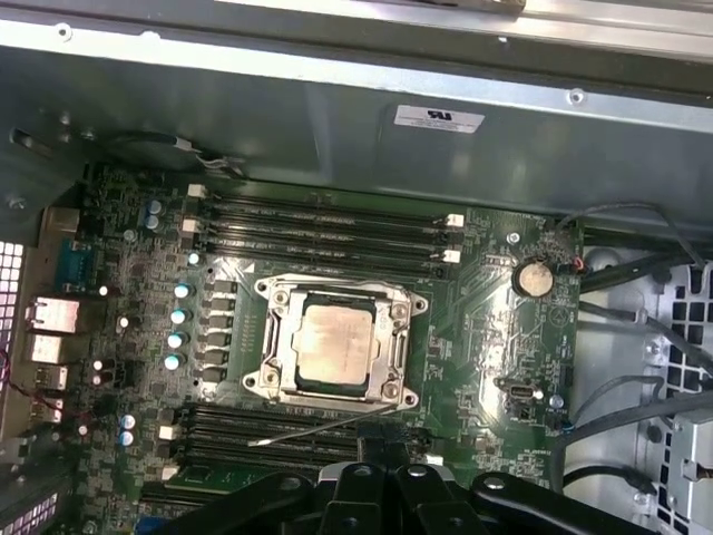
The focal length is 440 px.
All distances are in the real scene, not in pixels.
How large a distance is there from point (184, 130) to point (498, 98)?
0.482ft

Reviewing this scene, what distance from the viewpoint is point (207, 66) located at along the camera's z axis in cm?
11.8

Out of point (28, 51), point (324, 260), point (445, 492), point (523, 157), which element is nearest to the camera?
point (445, 492)

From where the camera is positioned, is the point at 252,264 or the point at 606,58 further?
the point at 252,264

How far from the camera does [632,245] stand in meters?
0.285

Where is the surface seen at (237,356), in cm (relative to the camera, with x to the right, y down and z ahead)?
(-7.0, 4.9, 26.2)

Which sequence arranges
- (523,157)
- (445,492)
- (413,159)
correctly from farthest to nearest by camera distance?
(413,159) > (523,157) > (445,492)

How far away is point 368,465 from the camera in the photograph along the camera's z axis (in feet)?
0.378

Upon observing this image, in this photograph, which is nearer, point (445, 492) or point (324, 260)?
point (445, 492)

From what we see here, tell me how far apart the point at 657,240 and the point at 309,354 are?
236mm

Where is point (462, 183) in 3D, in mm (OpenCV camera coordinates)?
(55, -46, 226)

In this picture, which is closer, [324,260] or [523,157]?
[523,157]

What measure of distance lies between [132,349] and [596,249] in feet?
0.979

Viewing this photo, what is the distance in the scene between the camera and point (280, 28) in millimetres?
118

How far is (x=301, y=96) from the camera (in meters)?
0.145

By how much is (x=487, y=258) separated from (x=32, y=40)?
23.1cm

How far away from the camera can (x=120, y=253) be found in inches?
10.42

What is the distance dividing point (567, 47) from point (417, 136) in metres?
0.064

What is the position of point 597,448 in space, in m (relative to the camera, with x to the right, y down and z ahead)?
(0.152, 0.110, 0.274)

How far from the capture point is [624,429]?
27.7 centimetres

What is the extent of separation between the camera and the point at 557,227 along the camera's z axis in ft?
0.841

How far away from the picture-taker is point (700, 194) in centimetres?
20.2

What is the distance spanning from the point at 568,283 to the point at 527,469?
115mm
